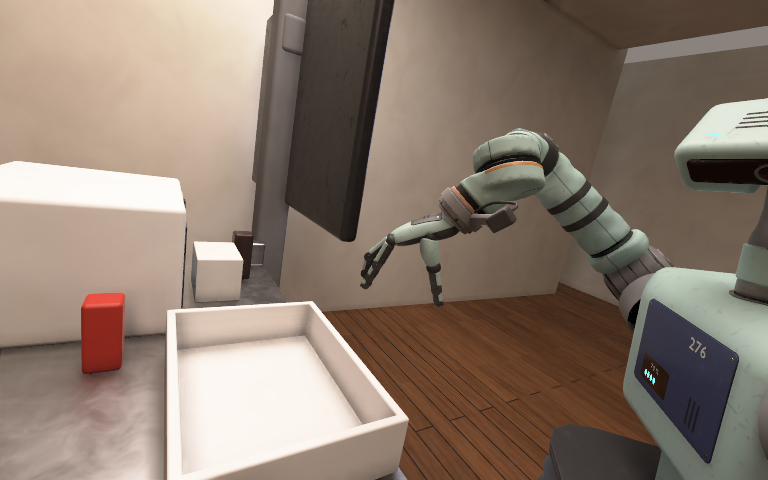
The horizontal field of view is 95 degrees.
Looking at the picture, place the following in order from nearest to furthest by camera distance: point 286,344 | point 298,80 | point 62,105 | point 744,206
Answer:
point 286,344
point 298,80
point 62,105
point 744,206

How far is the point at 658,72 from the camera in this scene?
4485mm

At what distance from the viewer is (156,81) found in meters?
2.025

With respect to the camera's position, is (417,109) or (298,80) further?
(417,109)

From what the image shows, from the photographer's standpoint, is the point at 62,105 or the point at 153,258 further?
the point at 62,105

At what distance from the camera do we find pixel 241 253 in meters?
1.183

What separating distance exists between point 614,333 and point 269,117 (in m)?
3.991

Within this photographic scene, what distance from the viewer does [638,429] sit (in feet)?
7.188

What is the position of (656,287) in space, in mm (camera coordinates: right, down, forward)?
(418, 73, 540)

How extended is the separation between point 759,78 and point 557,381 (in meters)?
4.009

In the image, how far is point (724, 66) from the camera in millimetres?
3954

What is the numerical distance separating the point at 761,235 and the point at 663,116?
208.28 inches

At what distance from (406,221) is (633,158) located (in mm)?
3574

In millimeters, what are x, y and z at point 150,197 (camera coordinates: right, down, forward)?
(-542, -99, 817)

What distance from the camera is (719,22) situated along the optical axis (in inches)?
123.98

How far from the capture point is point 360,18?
1.063 m

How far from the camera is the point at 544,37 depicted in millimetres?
3449

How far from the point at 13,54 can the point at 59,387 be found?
80.05 inches

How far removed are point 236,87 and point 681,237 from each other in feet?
16.466

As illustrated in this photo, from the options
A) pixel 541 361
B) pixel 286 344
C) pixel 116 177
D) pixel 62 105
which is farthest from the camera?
pixel 541 361

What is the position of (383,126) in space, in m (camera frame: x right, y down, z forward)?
(-0.004, -0.913, 2.831)

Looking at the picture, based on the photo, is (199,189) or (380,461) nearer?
(380,461)

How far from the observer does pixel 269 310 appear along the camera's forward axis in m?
0.832
